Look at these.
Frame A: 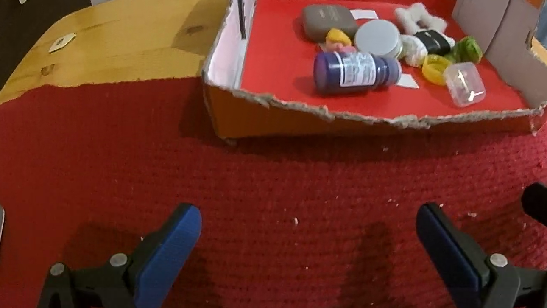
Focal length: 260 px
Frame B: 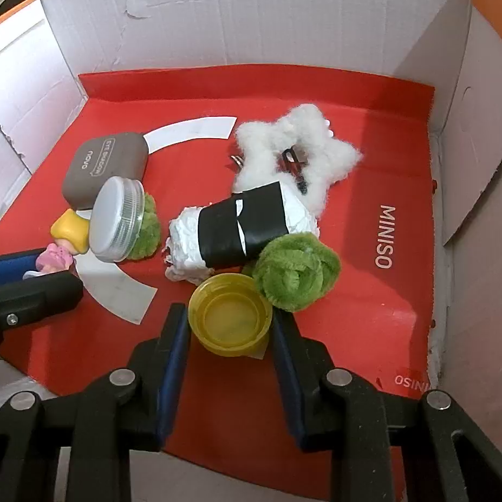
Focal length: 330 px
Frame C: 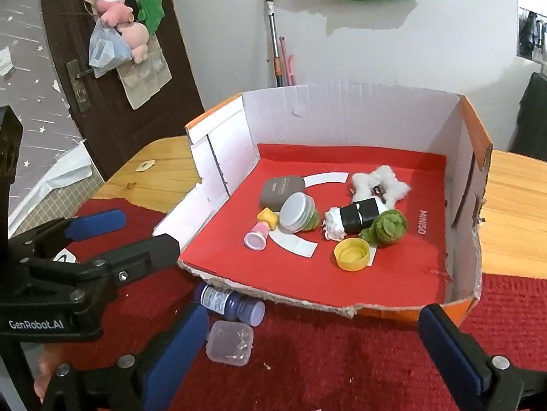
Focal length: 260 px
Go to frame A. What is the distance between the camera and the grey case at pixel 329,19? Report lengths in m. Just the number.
0.213
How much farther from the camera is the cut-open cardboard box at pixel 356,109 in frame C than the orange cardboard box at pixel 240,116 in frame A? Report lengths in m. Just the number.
0.159
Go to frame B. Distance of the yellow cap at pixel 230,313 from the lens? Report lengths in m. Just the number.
0.122
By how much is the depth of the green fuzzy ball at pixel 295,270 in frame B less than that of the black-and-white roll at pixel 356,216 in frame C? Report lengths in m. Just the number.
0.129
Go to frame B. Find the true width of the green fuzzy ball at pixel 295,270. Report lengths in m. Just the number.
0.027
